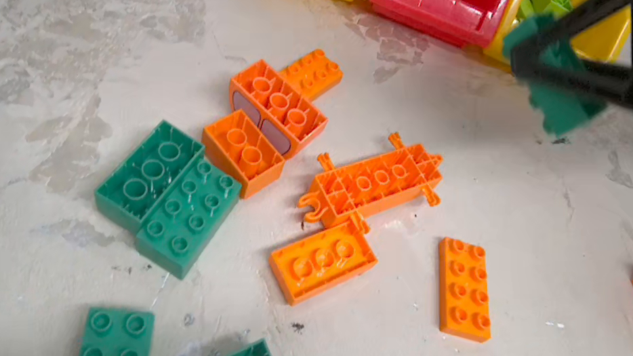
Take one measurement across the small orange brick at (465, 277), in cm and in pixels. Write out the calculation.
Physical span ≈ 6.4 cm
Edge pixels: (465, 243), (465, 338)
Span in the image = 338 - 243 = 95 px
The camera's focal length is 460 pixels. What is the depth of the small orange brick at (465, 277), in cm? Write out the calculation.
Depth = focal length * physical span / span in the image = 460 * 6.4 / 95 = 31.0 cm
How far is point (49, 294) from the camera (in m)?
0.243
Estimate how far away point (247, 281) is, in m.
0.278
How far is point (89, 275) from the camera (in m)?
0.253
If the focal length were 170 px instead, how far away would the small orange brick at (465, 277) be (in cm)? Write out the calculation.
Depth = focal length * physical span / span in the image = 170 * 6.4 / 95 = 11.5 cm
